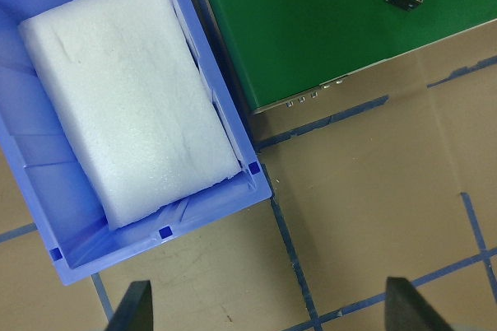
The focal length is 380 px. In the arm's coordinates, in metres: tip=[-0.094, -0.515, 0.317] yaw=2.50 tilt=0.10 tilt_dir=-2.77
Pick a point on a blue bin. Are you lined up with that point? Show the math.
Blue bin: pixel (64, 205)
Spot straight below the gripper: (239, 211)
Gap right in the picture ≈ -0.167 m
Gap up in the picture ≈ 0.001 m
Picture right, in the arm's axes = (cos(yaw), sin(yaw)) = (cos(2.50), sin(2.50)) = (-0.801, 0.598)
Picture up, in the arm's axes = (-sin(yaw), cos(yaw)) = (-0.598, -0.801)
Move = gap right · picture right + gap up · picture up = -0.167 · (-0.801, 0.598) + 0.001 · (-0.598, -0.801) = (0.133, -0.101) m
Target = tip + move = (-0.094, -0.515) + (0.133, -0.101) = (0.039, -0.616) m
Distance to move = √(0.133² + (-0.101)²) = 0.167 m
Lined up (within 0.02 m)? 0.167 ≥ 0.02, so no
